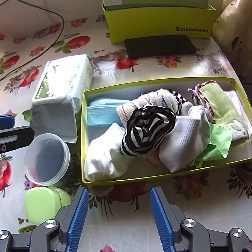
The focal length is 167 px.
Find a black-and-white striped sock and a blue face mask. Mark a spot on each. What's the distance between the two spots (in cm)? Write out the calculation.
Black-and-white striped sock: at (146, 129), depth ~ 19.5 cm
Blue face mask: at (102, 116), depth ~ 24.7 cm
Offset in the image plane ~ 6.2 cm
Depth offset = 24.7 - 19.5 = 5.2 cm
Straight-line distance = sqrt(offset in the image plane**2 + depth offset**2) = sqrt(6.2**2 + 5.2**2) = 8.1 cm
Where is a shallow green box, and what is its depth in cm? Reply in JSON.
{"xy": [145, 177], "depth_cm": 19.9}
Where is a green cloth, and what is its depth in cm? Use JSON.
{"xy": [222, 102], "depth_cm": 21.0}
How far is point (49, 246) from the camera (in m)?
0.061
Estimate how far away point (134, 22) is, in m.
0.302
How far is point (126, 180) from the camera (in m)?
0.202
